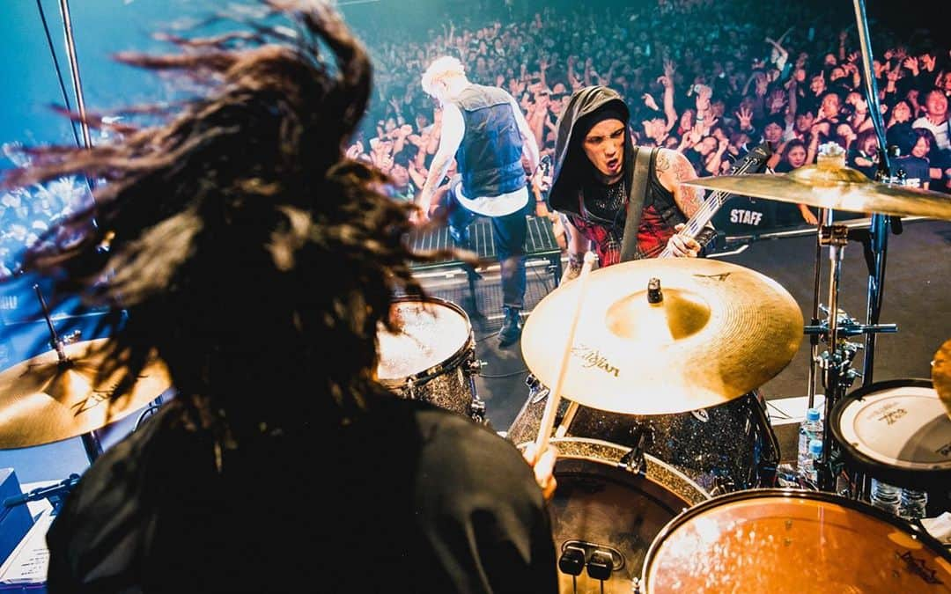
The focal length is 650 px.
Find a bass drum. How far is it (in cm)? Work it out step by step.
Location: (674, 438)
Opposite edges: (519, 414), (777, 453)
Apparent span = √((777 − 519)² + (453 − 414)²) = 261 px
Physical span ≈ 55.4 cm
Distance from the camera = focal length × physical span / apparent span = 650 × 55.4 / 261 = 138.0 cm
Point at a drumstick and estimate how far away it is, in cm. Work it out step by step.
Location: (563, 361)
Opposite edges: (539, 454), (593, 253)
Apparent span = √((593 − 539)² + (454 − 253)²) = 208 px
Physical span ≈ 29.8 cm
Distance from the camera = focal length × physical span / apparent span = 650 × 29.8 / 208 = 93.1 cm
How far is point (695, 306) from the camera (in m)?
1.29
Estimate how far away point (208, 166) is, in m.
0.65
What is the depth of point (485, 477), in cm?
69.3
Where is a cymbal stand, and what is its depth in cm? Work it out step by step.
Location: (836, 347)
Opposite edges: (831, 489), (841, 225)
Apparent span = √((841 − 831)² + (489 − 225)²) = 264 px
Physical span ≈ 60.9 cm
Distance from the camera = focal length × physical span / apparent span = 650 × 60.9 / 264 = 149.9 cm
